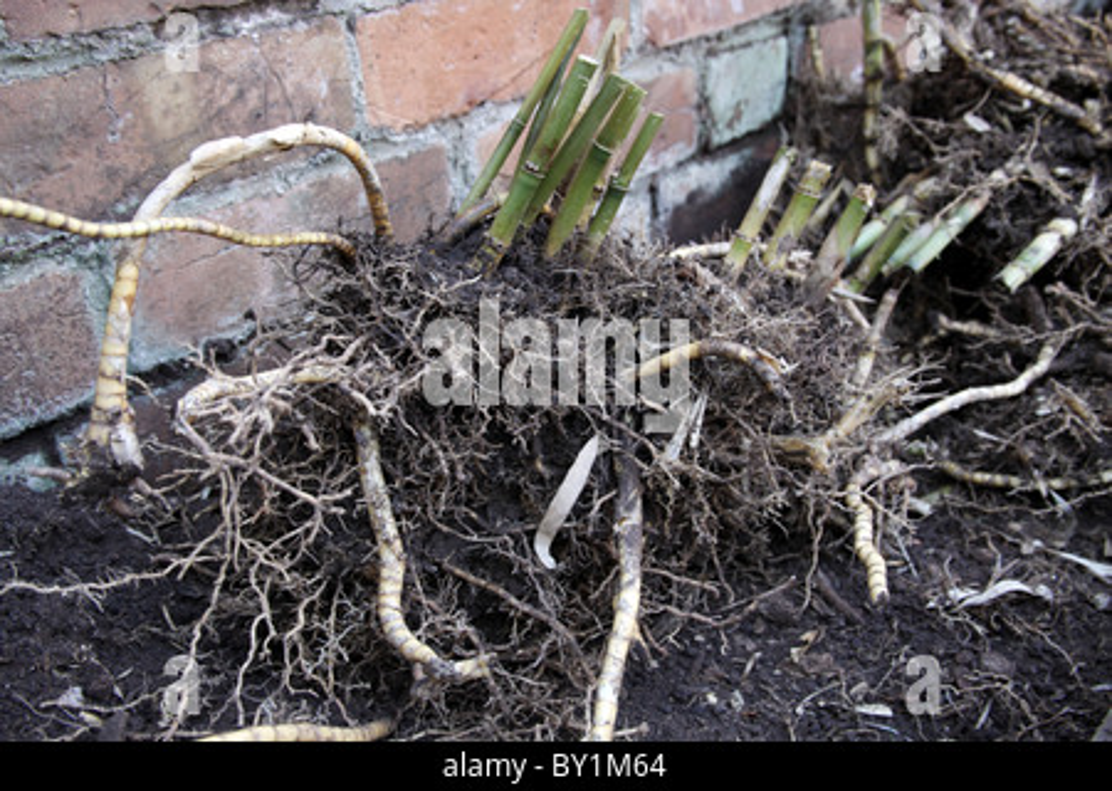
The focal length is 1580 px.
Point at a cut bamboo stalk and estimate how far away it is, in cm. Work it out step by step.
Pixel: (534, 169)
Edges: (483, 273), (589, 58)
Size in the image = sqrt((589 - 483)**2 + (273 - 58)**2) = 240 px
Physical size ~ 13.0 cm
Distance = focal length * physical size / size in the image = 1580 * 13.0 / 240 = 85.6 cm
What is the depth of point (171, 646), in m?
0.813
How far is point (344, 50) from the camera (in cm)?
95.7
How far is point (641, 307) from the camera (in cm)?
87.8
